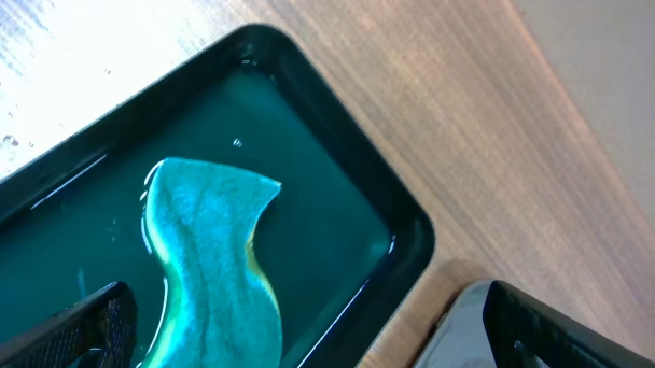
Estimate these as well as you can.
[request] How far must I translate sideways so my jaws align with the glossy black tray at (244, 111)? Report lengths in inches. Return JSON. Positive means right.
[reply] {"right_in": -1.7}
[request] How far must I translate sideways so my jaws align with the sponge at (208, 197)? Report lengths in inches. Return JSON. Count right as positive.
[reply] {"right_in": -2.1}
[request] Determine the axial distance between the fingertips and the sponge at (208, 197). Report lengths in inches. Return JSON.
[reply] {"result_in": 3.4}
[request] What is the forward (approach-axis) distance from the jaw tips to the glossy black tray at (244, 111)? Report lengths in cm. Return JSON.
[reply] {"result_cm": 15.5}
